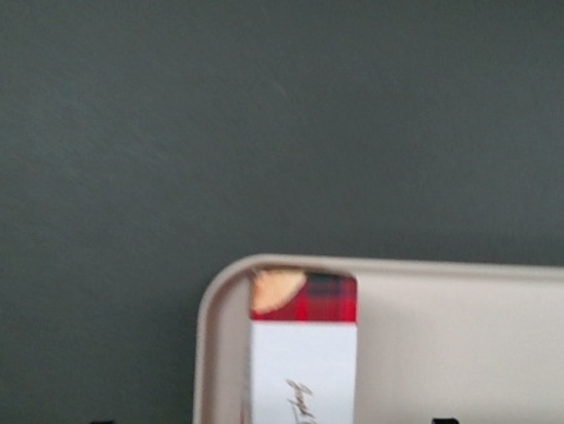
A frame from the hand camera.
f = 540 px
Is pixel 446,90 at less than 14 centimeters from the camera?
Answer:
no
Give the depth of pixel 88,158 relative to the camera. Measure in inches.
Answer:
11.2 inches from the camera.
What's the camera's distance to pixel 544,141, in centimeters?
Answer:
29.1 centimeters.
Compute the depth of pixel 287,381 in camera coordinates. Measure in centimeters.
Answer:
Roughly 17.7 centimeters from the viewpoint.
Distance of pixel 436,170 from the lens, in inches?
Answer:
Close to 11.3 inches.
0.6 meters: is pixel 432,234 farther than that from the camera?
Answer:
no
